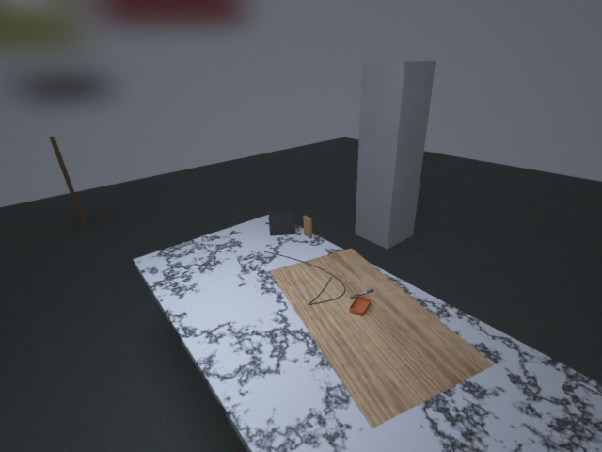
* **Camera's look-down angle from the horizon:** 26 deg
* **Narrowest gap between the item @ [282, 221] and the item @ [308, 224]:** 3.6 centimeters
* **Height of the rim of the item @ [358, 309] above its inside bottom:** 1.2 centimeters
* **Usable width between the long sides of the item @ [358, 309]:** 3.8 centimeters
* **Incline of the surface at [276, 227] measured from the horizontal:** 90 deg
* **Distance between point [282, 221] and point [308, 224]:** 10.6 centimeters
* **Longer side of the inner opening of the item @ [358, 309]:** 6.1 centimeters
